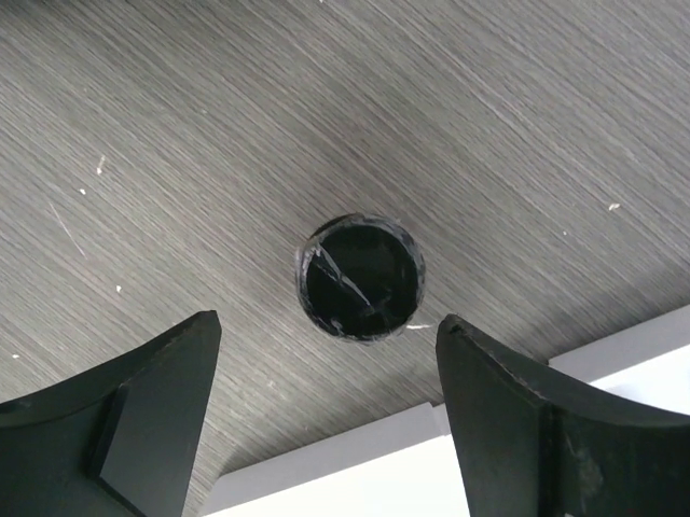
**Guess how far point column 54, row 332 is from the lens.**
Approximately 255 millimeters.

**If I'm looking through this camera, how far away is point column 65, row 396?**
Approximately 77 millimeters.

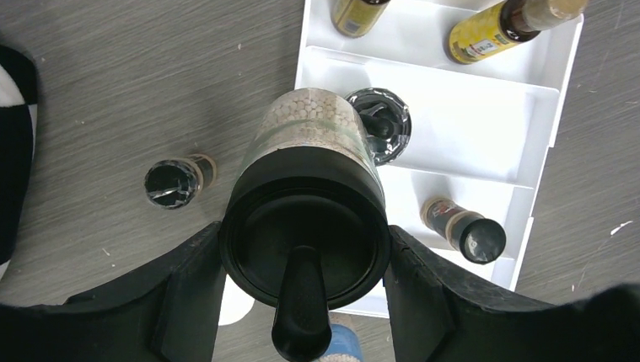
**Guess how far point column 551, row 81 is from the lens.**
Approximately 384 millimeters.

**If I'm looking through this camera, how far away is point column 637, row 134?**
Approximately 424 millimeters.

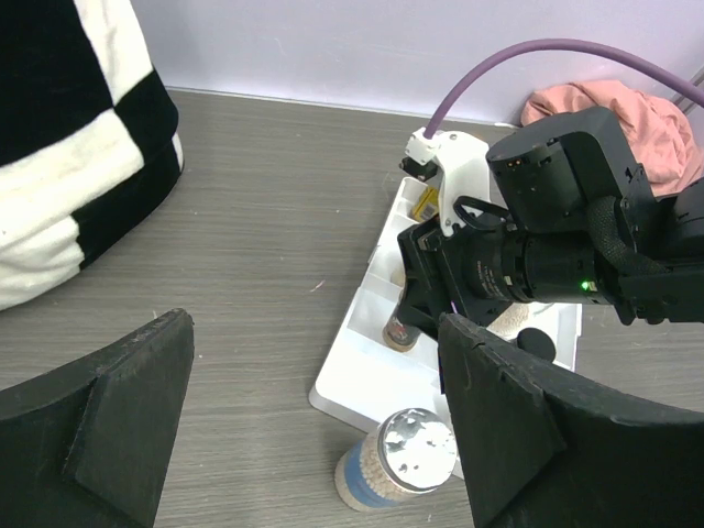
**Guess how far point column 541, row 70 is from the lens.**
Approximately 798 millimeters.

**If I'm looking through this camera, how far away is point column 263, row 495?**
Approximately 430 millimeters.

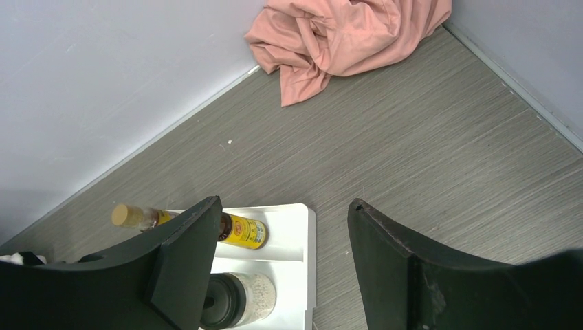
**Guess how far point column 331, row 69 is from the lens.**
Approximately 459 millimeters.

**If I'm looking through this camera, how far away is point column 104, row 126?**
Approximately 569 millimeters.

